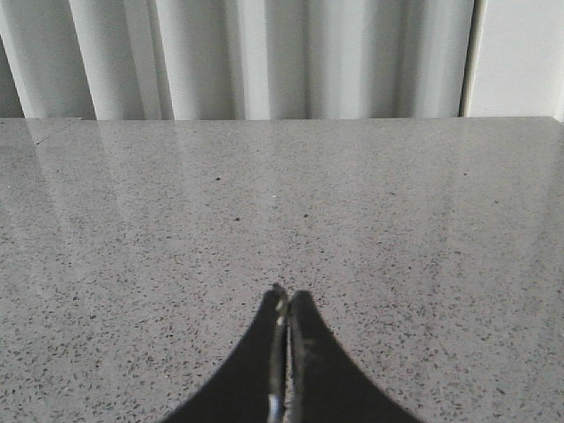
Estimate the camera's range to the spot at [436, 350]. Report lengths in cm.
about 24.1 cm
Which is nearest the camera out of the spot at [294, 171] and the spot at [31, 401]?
the spot at [31, 401]
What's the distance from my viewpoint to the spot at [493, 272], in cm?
about 29.8 cm
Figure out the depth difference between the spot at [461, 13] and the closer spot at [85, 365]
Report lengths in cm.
about 29.6 cm
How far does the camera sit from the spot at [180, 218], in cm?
about 38.4 cm
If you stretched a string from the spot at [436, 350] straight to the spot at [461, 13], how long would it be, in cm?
about 46.0 cm
